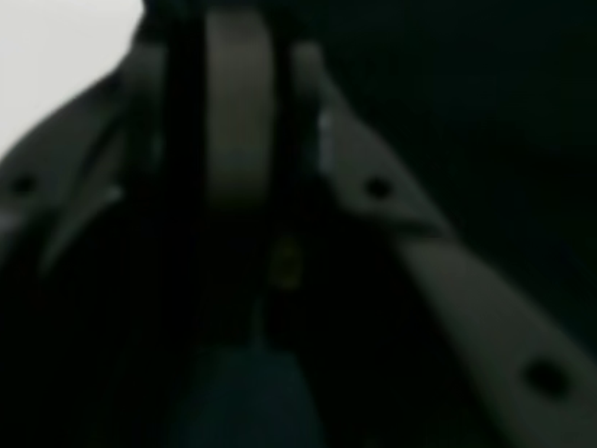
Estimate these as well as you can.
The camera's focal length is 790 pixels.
I'd like the distance from the camera to pixel column 60, row 176. -> around 0.087 m
How far do you reckon pixel column 57, row 38 is from pixel column 252, row 154? -> around 0.179 m
camera to pixel column 57, row 38 distance pls -> around 0.253 m
Tell me: pixel column 21, row 108 or pixel column 252, row 154, which is nearer the camera? -> pixel column 252, row 154
what's the real distance pixel column 60, row 176 to pixel column 21, row 108 -> around 0.173 m
